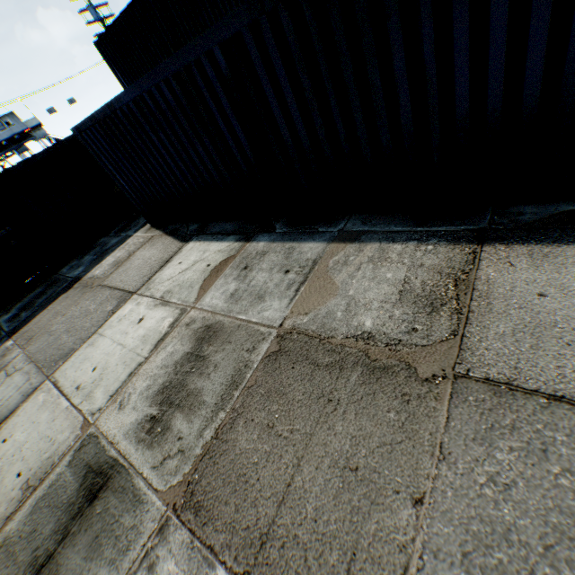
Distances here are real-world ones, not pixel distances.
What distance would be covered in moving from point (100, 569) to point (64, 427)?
2176 millimetres

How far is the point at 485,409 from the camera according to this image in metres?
2.21

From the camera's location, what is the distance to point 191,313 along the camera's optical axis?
4.74 m

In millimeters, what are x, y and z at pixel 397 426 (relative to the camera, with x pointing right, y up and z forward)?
(905, -1141, 2363)

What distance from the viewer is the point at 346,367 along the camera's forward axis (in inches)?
115

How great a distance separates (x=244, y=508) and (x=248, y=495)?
94mm

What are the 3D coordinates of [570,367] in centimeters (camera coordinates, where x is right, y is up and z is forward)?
(215, -60, 218)

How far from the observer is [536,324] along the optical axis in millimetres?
2482

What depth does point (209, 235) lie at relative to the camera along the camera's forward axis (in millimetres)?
6695

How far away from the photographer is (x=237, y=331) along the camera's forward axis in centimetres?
396

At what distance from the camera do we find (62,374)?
5.02m

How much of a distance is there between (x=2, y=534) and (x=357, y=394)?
4.21 m

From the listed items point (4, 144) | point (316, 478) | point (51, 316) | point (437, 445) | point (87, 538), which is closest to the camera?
point (437, 445)

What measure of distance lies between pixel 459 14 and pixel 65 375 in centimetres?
717

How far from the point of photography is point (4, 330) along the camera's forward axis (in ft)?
25.6

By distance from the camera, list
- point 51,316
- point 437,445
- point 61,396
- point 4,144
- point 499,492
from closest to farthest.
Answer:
point 499,492 → point 437,445 → point 61,396 → point 51,316 → point 4,144

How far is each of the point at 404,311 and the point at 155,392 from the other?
10.7 ft

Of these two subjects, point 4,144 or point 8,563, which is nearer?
point 8,563

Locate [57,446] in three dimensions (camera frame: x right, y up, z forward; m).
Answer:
(-3.06, -2.10, 3.81)

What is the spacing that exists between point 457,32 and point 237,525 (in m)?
4.89

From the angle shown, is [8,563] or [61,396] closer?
[8,563]

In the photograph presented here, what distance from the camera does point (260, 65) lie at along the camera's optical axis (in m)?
3.95

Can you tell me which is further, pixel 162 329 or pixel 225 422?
pixel 162 329
